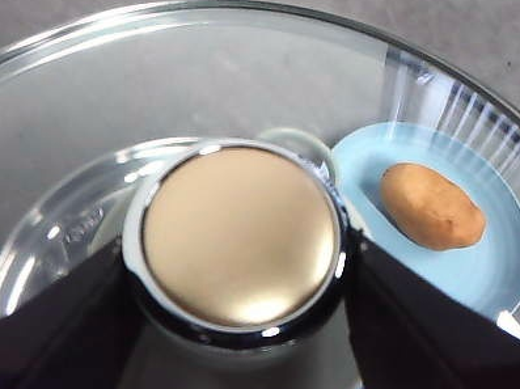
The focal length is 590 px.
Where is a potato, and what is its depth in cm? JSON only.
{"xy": [428, 206], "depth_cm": 49.5}
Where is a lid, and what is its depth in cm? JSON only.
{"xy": [0, 182], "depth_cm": 48.4}
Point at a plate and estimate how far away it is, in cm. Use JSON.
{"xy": [486, 277], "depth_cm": 52.6}
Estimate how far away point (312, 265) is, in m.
0.101
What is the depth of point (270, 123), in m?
0.565
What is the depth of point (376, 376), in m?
0.103
